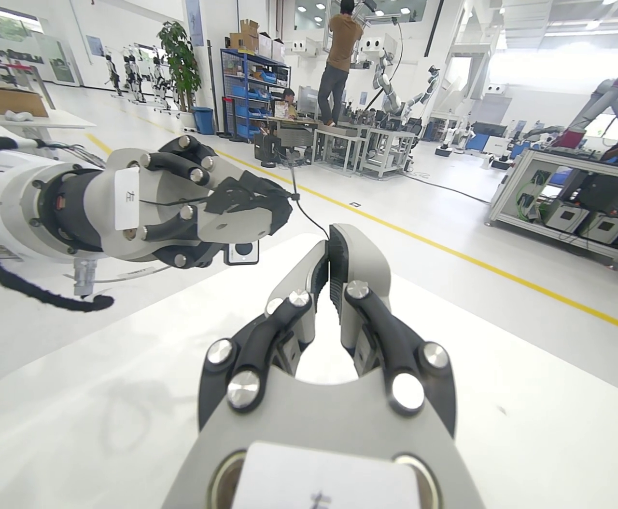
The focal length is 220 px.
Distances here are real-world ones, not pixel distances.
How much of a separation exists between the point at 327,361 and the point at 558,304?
87.38 inches

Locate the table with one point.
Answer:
[435, 337]

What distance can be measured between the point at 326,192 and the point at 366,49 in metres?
2.865

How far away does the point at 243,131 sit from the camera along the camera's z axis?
4545 millimetres

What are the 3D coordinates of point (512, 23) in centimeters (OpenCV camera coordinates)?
(405.2, -470.2, 467.3)

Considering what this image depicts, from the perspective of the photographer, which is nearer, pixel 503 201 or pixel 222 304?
pixel 222 304

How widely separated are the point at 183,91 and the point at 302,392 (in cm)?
610.7

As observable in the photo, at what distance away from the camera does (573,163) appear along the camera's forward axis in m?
2.224

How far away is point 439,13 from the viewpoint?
4.883 metres

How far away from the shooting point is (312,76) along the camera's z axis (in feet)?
18.061

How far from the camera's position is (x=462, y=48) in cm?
510.0

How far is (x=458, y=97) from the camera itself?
18.020 ft

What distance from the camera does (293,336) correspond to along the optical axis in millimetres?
79

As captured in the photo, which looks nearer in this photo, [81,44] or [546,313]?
[546,313]

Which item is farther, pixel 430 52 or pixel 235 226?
pixel 430 52

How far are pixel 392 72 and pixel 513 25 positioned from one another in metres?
3.542

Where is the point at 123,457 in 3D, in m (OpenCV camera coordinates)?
(-0.209, 0.225, 0.218)

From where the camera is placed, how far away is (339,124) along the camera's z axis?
3.876 m
